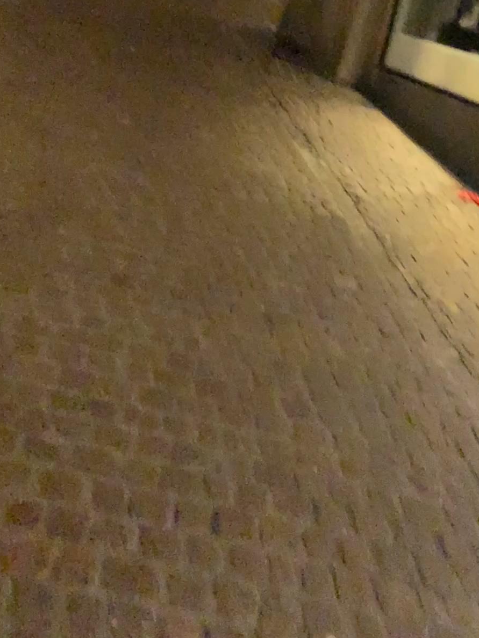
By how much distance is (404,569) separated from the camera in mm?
2056

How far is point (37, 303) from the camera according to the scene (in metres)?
2.62

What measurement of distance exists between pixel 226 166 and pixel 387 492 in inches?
92.2

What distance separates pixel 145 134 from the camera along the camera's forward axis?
14.1ft

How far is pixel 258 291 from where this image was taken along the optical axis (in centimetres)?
315

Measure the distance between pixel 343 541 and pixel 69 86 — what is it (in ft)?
10.9

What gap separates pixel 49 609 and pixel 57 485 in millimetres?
347

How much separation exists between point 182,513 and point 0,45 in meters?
3.71

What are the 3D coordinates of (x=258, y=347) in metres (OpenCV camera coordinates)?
(0.06, 0.09, 2.79)

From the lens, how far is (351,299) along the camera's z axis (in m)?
3.30

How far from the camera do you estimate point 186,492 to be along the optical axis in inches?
81.3

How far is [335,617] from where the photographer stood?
1.86 meters

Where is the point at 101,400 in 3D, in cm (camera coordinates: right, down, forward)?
(-36, 21, 228)

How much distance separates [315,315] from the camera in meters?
3.11

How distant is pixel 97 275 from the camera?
2891 mm

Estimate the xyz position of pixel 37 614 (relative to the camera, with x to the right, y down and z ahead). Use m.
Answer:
(-0.37, 0.54, 1.64)
